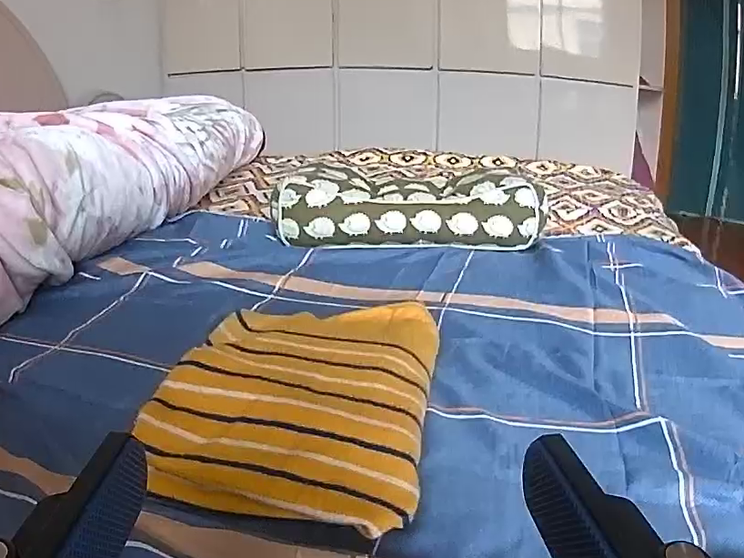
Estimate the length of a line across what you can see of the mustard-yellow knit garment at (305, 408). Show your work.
Actual span ≈ 20.5 cm
Edges: (157, 390), (422, 423)
Apparent span = √((422 − 157)² + (423 − 390)²) = 267 px
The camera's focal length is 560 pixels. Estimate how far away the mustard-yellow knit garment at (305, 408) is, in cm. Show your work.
Distance = focal length × actual span / apparent span = 560 × 20.5 / 267 = 43.0 cm
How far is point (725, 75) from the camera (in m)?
2.510
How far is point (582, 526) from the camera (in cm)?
8.3
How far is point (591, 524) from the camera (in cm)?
8.1
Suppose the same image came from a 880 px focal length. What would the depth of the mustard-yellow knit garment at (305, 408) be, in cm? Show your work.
Distance = focal length × actual span / apparent span = 880 × 20.5 / 267 = 67.6 cm
